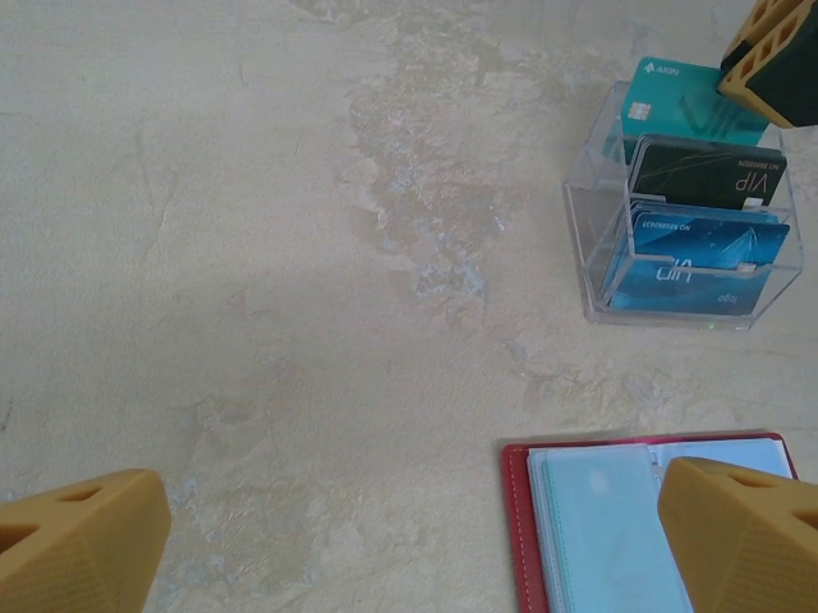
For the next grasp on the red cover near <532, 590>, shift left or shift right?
right

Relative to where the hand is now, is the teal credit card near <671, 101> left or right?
right

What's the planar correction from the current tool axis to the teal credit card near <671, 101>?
right: 141mm, up: 53mm

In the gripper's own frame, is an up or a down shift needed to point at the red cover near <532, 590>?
down

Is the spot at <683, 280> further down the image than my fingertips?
no

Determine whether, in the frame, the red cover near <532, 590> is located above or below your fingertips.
below

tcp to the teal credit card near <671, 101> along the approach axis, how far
217mm

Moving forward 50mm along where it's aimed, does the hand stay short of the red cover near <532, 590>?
yes

